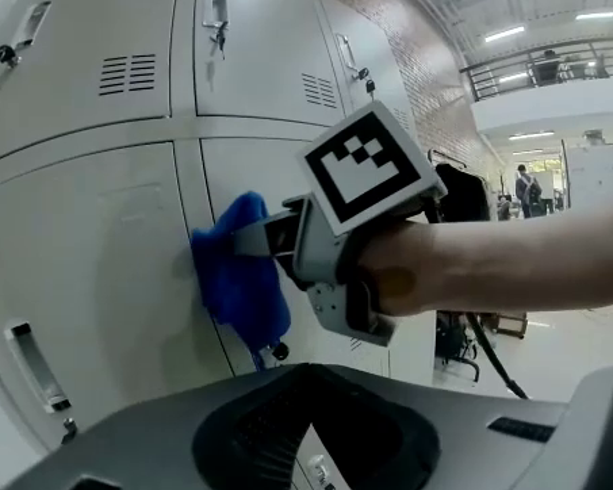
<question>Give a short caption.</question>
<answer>A hand-held gripper with a square marker holds a cloth against a row of metal lockers.</answer>
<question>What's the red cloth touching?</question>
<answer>The cloth is blue, and it's touching a locker door.</answer>
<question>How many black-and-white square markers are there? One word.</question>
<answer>One</answer>
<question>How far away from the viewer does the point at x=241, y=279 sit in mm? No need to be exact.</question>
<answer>206 mm</answer>
